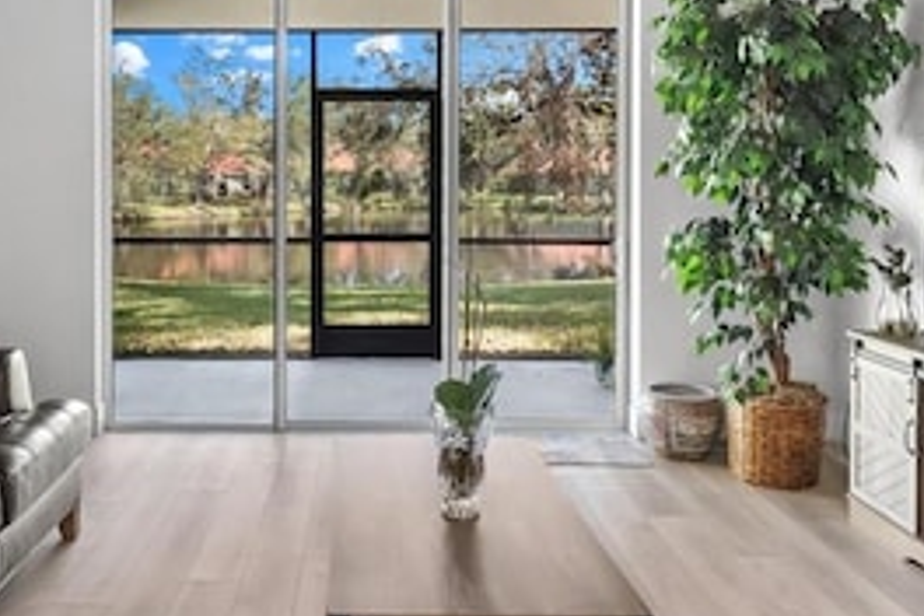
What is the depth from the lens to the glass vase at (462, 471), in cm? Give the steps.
Opposite edges: (447, 413), (447, 520)
Actual size across the view ~ 25.3 cm
Apparent size = 520 - 413 = 107 px
Focal length ~ 1100 px
Depth = focal length * actual size / apparent size = 1100 * 25.3 / 107 = 260.1 cm
